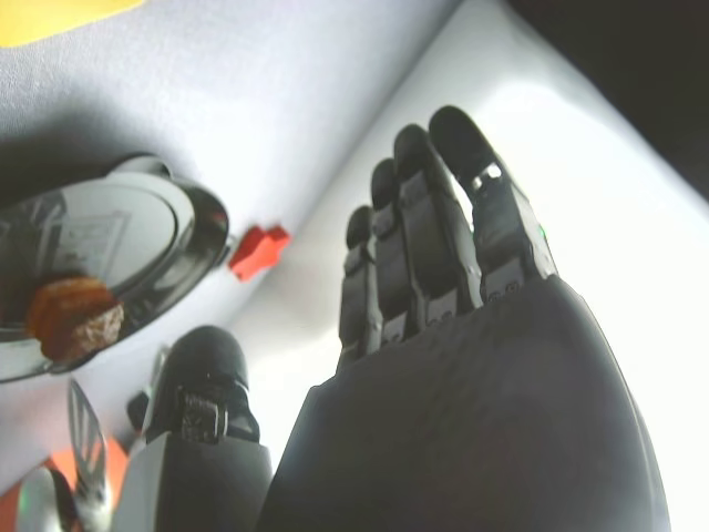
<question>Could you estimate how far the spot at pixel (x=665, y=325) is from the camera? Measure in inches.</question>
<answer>The depth is 13 in.</answer>
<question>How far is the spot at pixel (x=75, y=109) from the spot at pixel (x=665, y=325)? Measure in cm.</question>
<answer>Somewhere around 44 cm.</answer>
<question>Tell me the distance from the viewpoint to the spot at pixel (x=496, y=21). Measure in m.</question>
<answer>The camera is 0.28 m from the spot at pixel (x=496, y=21).</answer>
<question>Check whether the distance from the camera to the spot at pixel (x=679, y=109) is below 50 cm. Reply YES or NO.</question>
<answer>YES.</answer>
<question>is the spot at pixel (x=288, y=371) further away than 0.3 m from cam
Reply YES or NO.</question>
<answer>YES.</answer>
